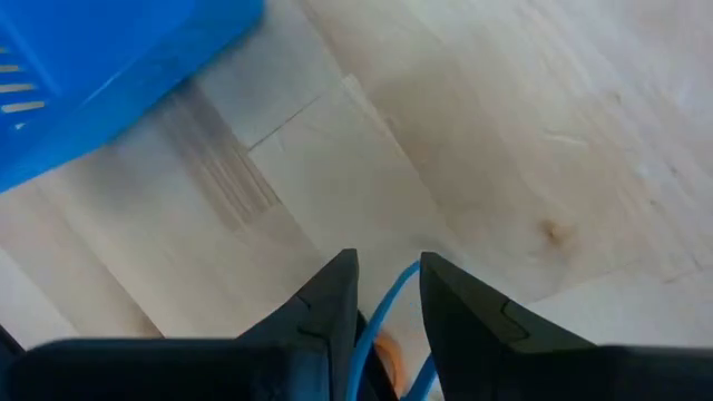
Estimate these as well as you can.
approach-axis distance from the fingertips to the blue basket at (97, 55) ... 0.041 metres
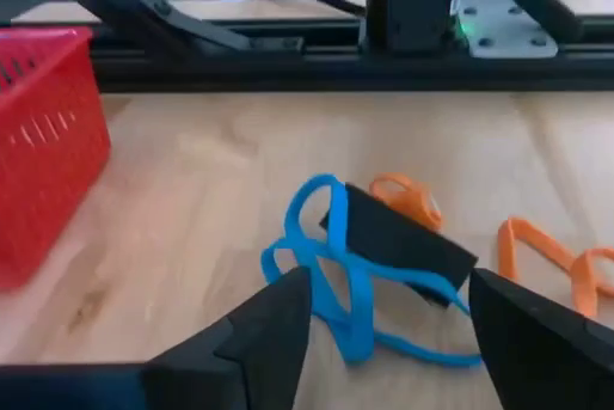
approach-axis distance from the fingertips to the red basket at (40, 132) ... 0.046 metres
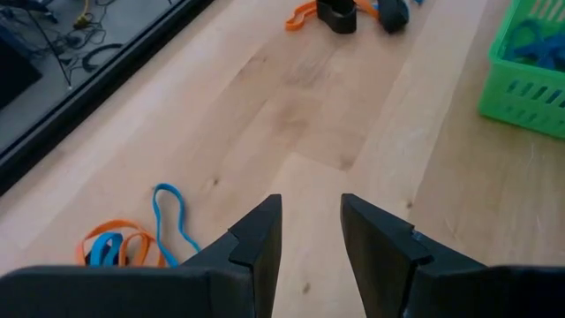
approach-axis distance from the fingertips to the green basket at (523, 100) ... 0.088 metres
